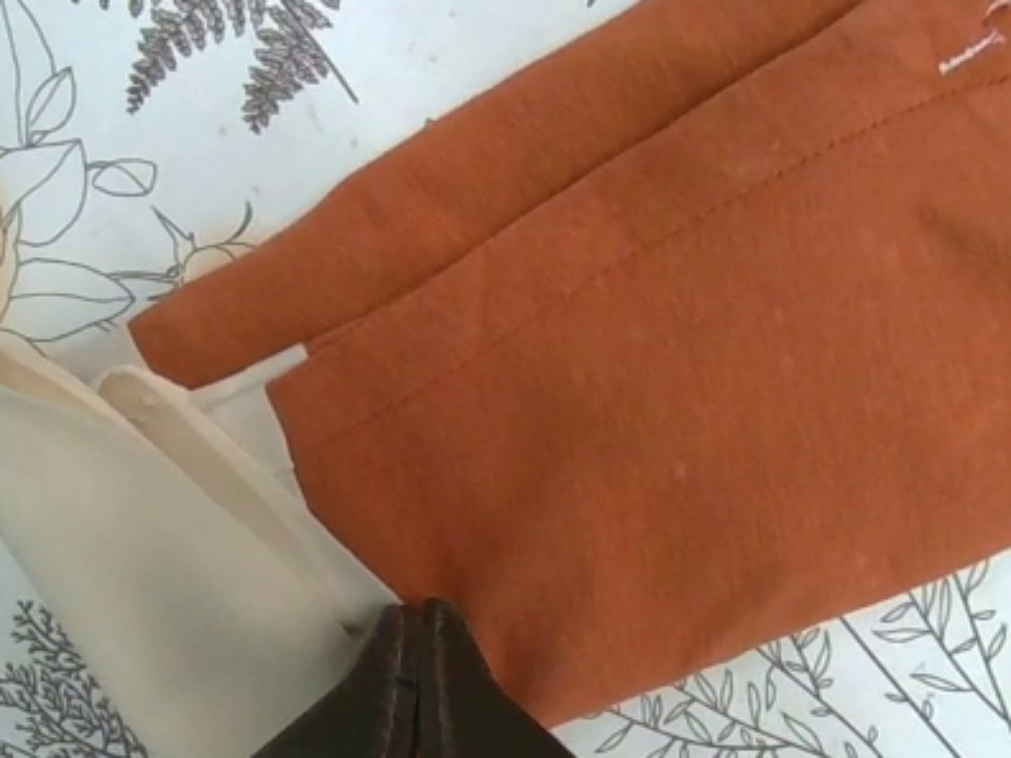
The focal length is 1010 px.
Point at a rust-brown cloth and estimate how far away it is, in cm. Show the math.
Location: (823, 289)
Opposite edges: (649, 0), (873, 600)
Size in the image = √((873 − 649)² + (600 − 0)²) = 640 px
True size ≈ 9.4 cm
Depth = focal length × true size / size in the image = 1010 × 9.4 / 640 = 14.8 cm
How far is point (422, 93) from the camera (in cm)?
15.1
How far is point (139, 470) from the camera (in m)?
0.142
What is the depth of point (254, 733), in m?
0.145
